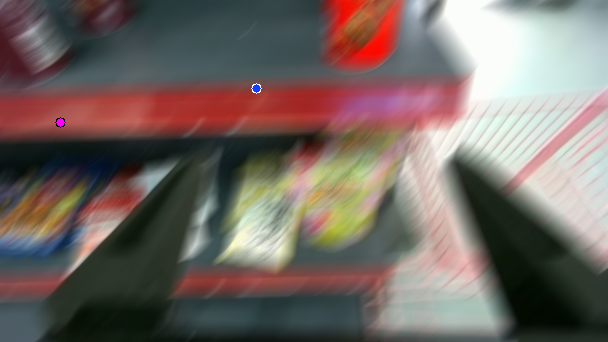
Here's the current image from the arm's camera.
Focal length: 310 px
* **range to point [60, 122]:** 31 cm
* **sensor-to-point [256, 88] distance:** 29 cm
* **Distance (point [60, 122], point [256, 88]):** 20 cm
